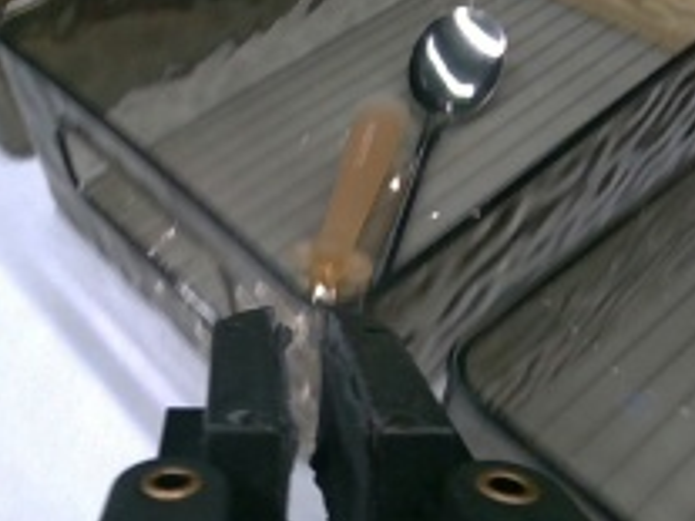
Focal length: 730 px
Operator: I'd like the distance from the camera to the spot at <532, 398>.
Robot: 21.7 centimetres
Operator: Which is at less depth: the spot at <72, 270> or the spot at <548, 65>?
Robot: the spot at <72, 270>
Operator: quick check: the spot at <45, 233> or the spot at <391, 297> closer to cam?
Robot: the spot at <391, 297>
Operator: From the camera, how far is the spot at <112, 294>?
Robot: 23.5 centimetres
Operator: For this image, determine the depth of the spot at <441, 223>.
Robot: 26.3 centimetres
